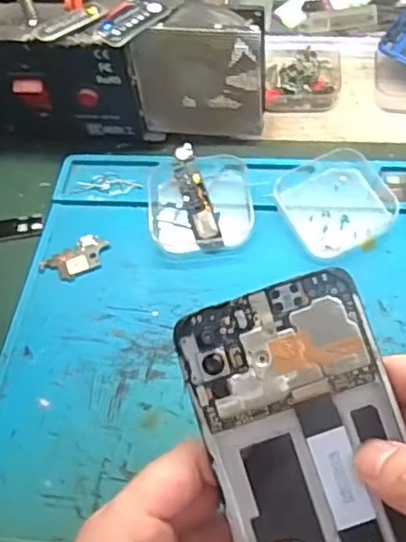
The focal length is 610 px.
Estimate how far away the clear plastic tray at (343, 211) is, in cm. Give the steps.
Opposite edges: (307, 161), (362, 247)
Real size: about 6.3 cm
Size in pixels = sqrt((362 - 307)^2 + (247 - 161)^2) = 102 px
Distance from the camera = focal length * real size / size in pixels = 610 * 6.3 / 102 = 37.7 cm
